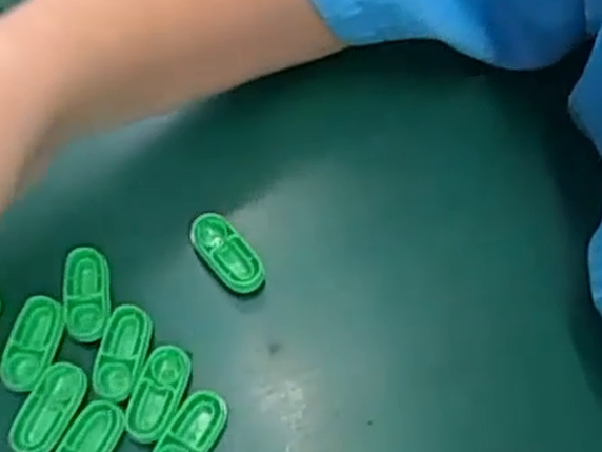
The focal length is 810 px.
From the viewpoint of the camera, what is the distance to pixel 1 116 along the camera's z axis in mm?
230

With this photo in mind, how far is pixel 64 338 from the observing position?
287 millimetres

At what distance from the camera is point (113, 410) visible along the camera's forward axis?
0.28 metres

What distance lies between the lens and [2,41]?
239mm

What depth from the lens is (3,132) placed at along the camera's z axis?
230mm

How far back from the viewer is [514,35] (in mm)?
311
